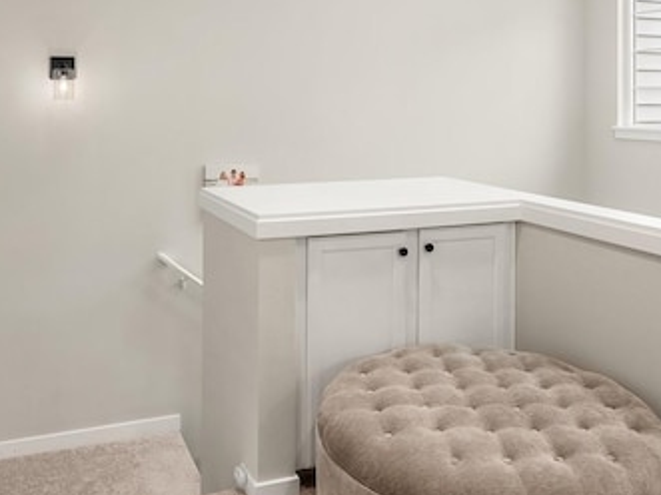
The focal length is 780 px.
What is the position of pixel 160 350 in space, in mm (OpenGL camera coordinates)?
(-936, -564, -4274)

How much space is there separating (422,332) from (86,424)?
2.40 m

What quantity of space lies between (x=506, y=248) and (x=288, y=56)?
228 centimetres

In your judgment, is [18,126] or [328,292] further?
[18,126]

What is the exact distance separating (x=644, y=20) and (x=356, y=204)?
3.57 m

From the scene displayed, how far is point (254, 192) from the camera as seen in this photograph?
2.63 m

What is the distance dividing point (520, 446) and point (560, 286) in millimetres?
832

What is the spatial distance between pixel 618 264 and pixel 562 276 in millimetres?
227

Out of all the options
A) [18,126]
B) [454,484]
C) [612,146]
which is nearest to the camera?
[454,484]

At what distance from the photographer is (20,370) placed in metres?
3.97

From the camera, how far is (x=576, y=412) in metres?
1.89

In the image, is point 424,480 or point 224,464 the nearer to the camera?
point 424,480

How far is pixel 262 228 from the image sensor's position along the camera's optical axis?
2.18 meters

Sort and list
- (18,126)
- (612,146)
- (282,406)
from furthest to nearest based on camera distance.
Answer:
(612,146), (18,126), (282,406)

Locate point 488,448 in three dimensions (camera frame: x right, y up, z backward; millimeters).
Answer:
(331, -424, -1702)

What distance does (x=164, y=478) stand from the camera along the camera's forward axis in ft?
12.9

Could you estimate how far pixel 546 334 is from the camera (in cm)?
249

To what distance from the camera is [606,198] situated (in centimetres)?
542

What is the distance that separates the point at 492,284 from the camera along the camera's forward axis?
258cm

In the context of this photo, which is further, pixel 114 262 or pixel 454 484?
pixel 114 262

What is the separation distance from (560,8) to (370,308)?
3669mm

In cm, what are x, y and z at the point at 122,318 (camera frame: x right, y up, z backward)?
(-112, -38, -417)

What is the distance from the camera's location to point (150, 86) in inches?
161
